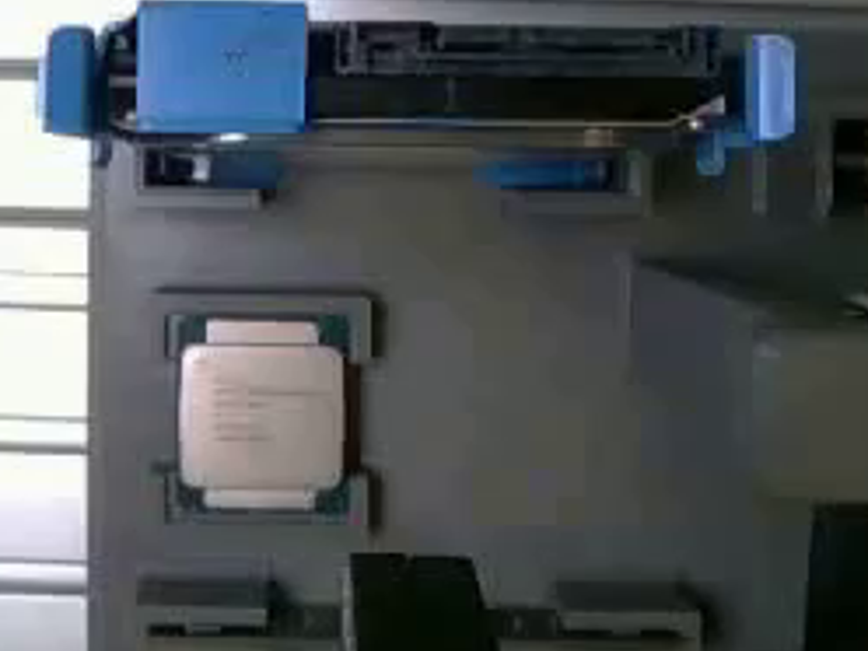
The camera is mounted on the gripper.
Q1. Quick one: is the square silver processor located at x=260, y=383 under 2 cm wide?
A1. Nope.

